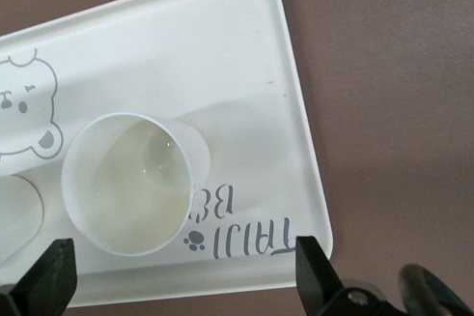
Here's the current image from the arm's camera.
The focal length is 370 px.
How far across, left or right, is the cup from the jaws, in m? Digits only. Positive means right.
-0.040

